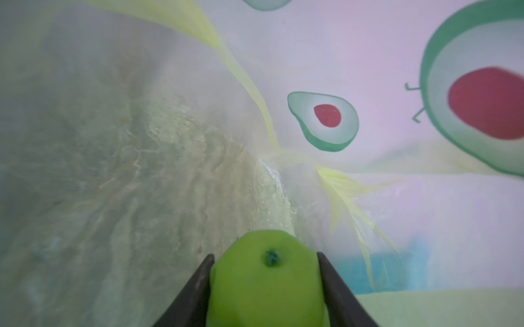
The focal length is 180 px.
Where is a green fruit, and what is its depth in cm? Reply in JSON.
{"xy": [264, 281], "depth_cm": 7.2}
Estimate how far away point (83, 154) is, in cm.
11.7
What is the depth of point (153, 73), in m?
0.153
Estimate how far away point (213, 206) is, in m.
0.168
